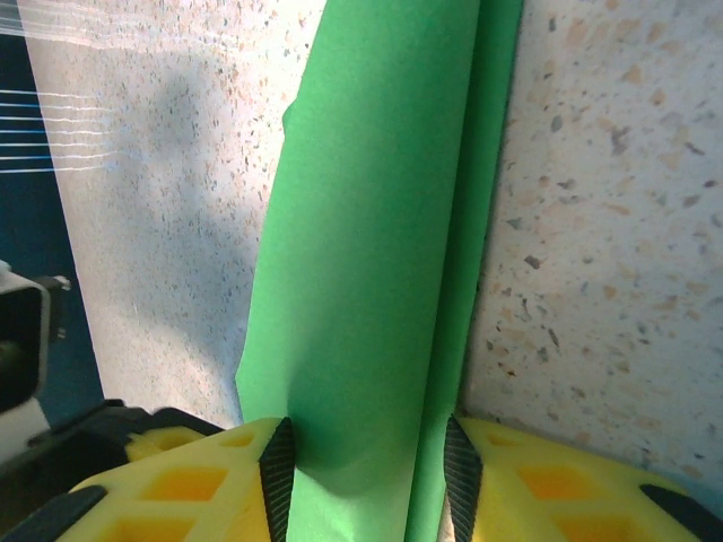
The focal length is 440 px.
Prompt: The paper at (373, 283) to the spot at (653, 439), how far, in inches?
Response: 2.0 in

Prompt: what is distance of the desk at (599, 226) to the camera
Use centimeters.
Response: 6.7 cm

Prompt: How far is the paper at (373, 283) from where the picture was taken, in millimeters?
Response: 83 mm

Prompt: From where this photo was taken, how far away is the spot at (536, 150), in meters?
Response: 0.073 m

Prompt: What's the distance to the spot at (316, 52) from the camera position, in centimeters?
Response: 7.9 cm

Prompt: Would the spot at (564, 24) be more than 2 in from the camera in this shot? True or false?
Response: True

